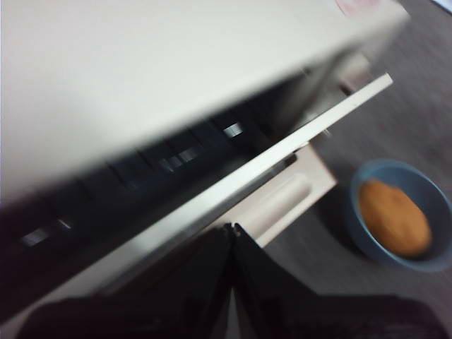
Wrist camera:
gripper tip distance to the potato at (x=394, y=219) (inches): 11
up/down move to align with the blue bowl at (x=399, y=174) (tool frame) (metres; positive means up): -0.06
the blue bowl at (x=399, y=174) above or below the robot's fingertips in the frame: above
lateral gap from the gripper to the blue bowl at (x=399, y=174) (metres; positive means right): +0.19
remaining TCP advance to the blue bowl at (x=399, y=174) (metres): 0.24
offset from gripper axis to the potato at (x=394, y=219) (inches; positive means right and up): +7, -4
